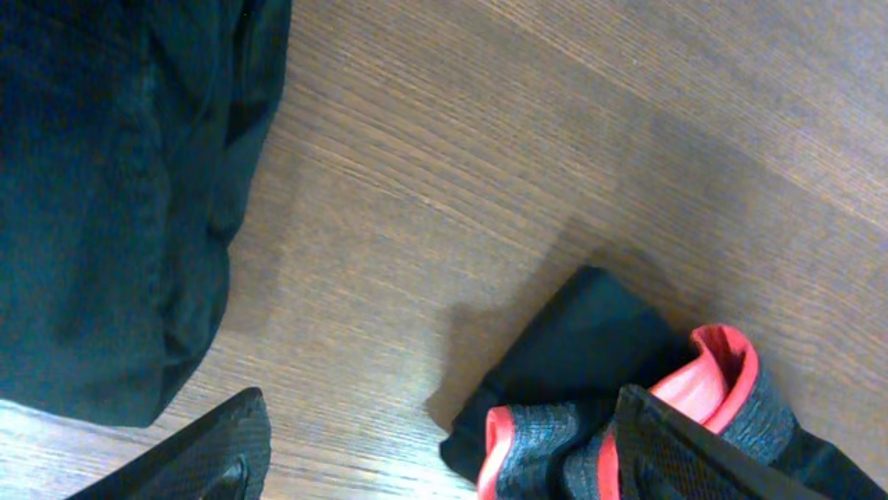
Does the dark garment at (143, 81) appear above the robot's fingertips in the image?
yes
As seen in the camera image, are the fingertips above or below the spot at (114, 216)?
below
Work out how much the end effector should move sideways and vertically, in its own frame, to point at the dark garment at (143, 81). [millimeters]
102 millimeters left, 57 millimeters up
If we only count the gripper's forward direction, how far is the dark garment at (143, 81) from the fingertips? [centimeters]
9.0 centimeters
